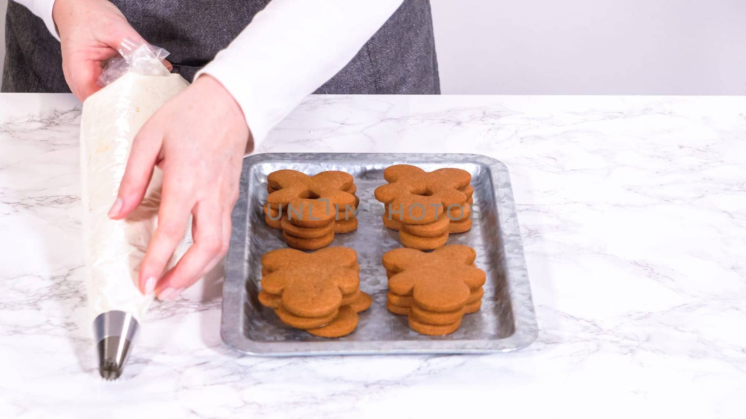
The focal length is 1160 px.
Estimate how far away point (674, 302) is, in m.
0.95
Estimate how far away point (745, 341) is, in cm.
91.1
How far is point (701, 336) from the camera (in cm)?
91.5
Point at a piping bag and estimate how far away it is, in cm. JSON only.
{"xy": [101, 188], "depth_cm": 90.7}
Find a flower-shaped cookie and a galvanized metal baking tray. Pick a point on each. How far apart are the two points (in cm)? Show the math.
Flower-shaped cookie: at (423, 193), depth ≈ 103.0 cm
Galvanized metal baking tray: at (371, 245), depth ≈ 100.0 cm
Offset across the image ≈ 6.5 cm
Depth offset = 103.0 − 100.0 = 3.0 cm
Total distance = √(offset across the image² + depth offset²) = √(6.5² + 3.0²) = 7.2 cm
